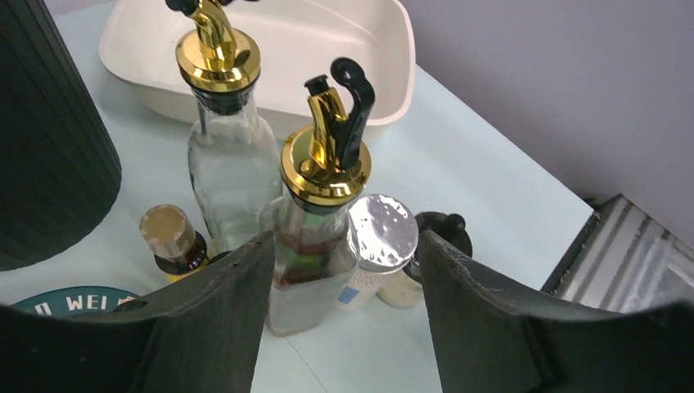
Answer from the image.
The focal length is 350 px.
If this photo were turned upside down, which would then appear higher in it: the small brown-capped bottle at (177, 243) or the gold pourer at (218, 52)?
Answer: the small brown-capped bottle
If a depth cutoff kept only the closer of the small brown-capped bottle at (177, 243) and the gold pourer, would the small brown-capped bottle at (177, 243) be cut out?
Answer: yes
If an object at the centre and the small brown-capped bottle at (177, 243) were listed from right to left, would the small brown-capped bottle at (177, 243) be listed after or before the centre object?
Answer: after
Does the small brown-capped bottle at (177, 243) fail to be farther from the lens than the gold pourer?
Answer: no
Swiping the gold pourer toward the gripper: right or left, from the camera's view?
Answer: right
